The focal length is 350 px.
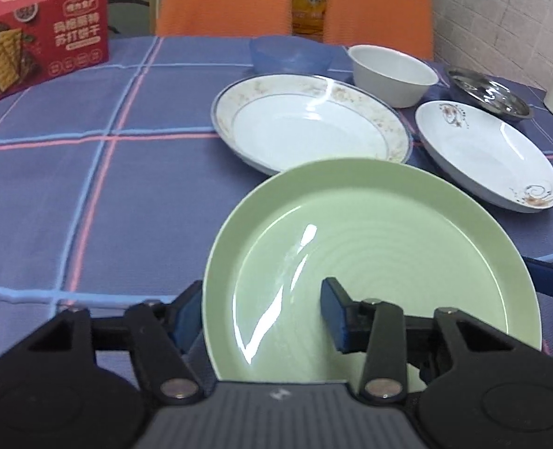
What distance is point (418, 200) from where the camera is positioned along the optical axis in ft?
0.62

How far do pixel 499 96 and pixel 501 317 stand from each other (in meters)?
0.40

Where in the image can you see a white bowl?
[392,74]

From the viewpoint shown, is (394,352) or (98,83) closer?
(394,352)

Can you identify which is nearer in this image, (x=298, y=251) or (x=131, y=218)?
(x=298, y=251)

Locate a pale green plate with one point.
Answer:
(371,261)

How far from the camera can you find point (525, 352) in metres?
0.06

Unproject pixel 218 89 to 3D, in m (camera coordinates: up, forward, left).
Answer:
(0.148, 0.360, 0.065)

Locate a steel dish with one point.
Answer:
(488, 97)

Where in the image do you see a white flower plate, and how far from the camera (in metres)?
(488, 153), 0.345 metres

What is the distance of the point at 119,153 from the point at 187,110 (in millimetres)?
87

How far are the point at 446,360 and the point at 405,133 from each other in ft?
0.84

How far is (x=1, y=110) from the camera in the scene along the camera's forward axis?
0.977 feet

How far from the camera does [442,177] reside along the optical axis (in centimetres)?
30.1

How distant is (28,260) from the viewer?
0.614 feet

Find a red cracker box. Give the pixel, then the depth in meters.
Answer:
(25, 32), 0.287 meters

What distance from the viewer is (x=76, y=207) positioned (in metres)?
0.22

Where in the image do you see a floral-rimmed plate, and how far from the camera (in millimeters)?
(310, 121), 325 millimeters

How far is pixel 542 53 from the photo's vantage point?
2.040 ft

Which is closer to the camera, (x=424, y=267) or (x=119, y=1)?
(x=424, y=267)

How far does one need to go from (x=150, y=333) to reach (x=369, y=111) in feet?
1.02

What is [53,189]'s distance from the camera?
23.2cm

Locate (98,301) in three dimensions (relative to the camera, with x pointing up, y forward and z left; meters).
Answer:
(-0.046, 0.180, 0.103)
